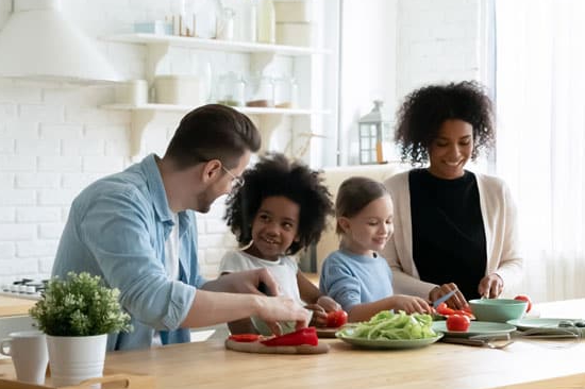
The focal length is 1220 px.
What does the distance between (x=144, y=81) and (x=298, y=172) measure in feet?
8.09

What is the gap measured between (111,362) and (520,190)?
139 inches

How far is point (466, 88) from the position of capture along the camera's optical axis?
4.19 m

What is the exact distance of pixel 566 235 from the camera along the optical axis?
5.72 meters

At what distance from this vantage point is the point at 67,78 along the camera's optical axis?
5224mm

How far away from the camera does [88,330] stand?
2.30m

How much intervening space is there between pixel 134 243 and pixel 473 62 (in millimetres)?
3850

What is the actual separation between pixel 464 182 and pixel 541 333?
3.27 feet

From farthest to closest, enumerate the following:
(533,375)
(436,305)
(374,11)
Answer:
(374,11), (436,305), (533,375)

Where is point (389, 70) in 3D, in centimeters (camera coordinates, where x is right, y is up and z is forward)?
(54, 69, 679)

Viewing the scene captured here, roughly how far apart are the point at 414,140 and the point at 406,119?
0.08m

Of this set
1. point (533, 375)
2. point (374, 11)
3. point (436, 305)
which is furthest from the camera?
point (374, 11)

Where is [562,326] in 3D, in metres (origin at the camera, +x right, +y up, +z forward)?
(0.72, -0.35, 3.24)

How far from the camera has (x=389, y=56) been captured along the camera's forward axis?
6.79 meters

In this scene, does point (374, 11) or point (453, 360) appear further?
point (374, 11)

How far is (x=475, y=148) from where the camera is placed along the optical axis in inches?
167

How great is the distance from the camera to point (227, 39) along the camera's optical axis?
6.03m

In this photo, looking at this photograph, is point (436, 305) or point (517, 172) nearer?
point (436, 305)

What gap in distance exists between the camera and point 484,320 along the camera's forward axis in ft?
11.2

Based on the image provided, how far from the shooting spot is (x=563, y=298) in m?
5.71

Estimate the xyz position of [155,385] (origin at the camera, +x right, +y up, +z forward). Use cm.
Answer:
(-27, -37, 240)

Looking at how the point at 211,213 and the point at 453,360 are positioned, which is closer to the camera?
the point at 453,360

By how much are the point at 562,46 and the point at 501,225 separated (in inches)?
75.6
